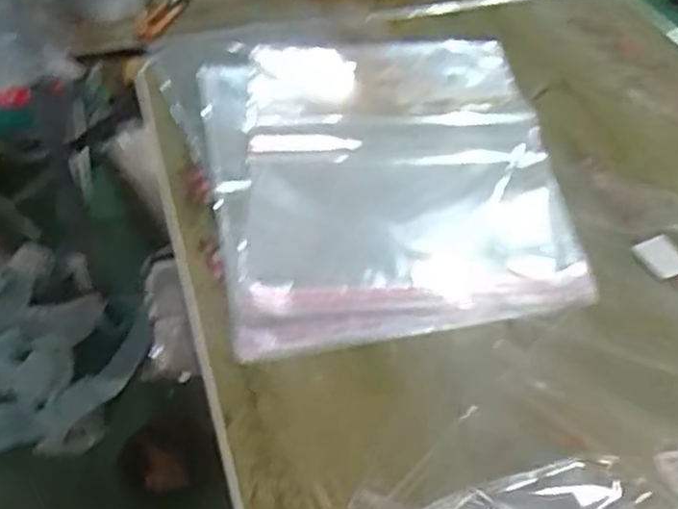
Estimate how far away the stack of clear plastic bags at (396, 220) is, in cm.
67.2
